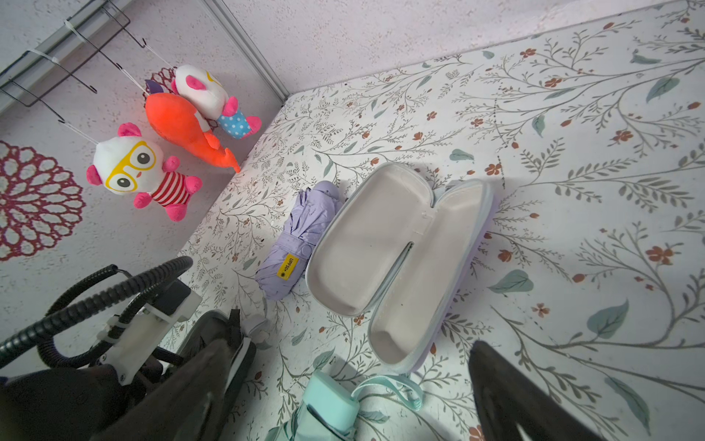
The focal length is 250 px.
depth offset the surface at <88, 206> relative to the lilac umbrella at <301, 236>: 21 centimeters
the open lilac sleeve at <382, 248> z-depth: 30 centimeters
deeper of the surface at <93, 211> and the surface at <352, 340>: the surface at <93, 211>
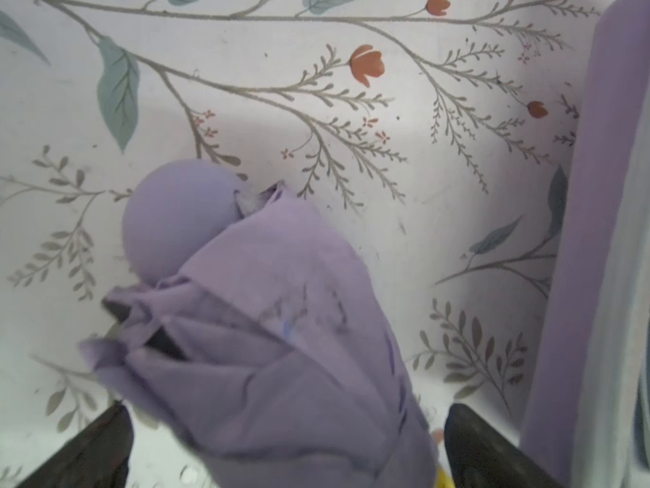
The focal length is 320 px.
depth offset the surface at <454, 119> relative to the surface at <51, 317>: 3 centimeters
the surface at <540, 144> z-depth: 15 centimeters
deeper of the surface at <541, 478> and the surface at <362, 107>: the surface at <362, 107>
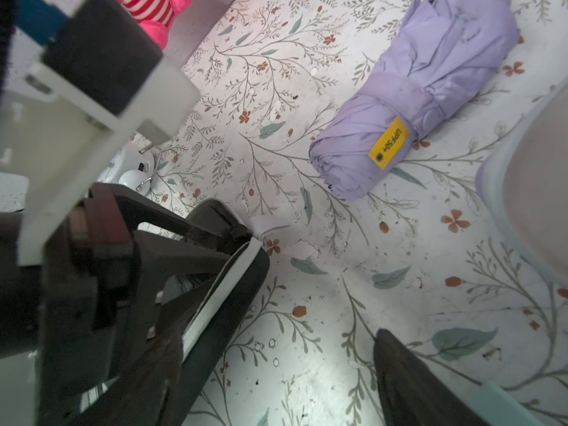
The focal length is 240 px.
the lilac umbrella at <415, 107> z-depth: 16 centimeters
deeper of the surface at <316, 115> and the surface at <410, 62>: the surface at <316, 115>
